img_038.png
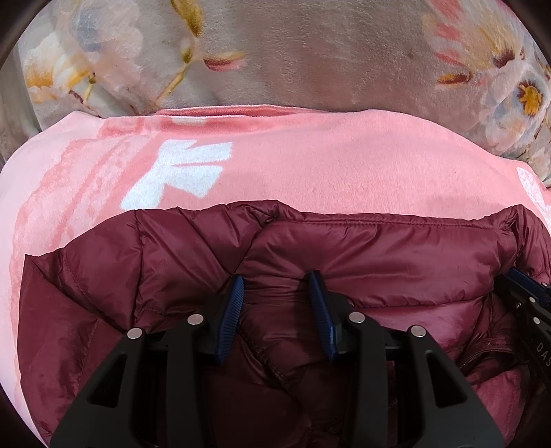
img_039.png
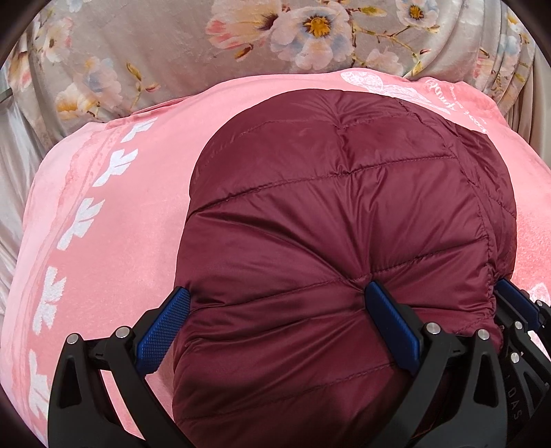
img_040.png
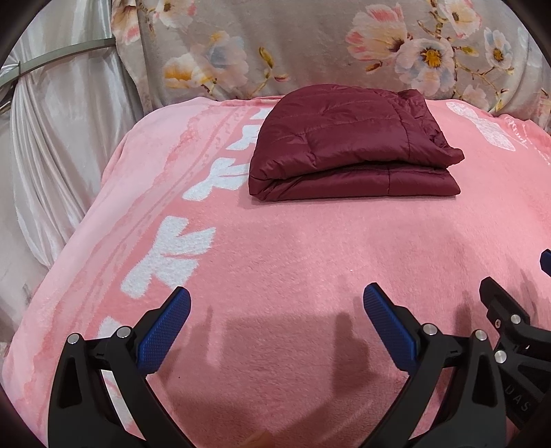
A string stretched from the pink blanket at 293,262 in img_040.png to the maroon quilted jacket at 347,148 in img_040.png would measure 5 in.
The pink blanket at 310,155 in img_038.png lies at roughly 7 in from the camera.
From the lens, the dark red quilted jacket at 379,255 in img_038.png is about 4 in away.
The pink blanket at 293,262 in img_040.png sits 6 in from the camera.
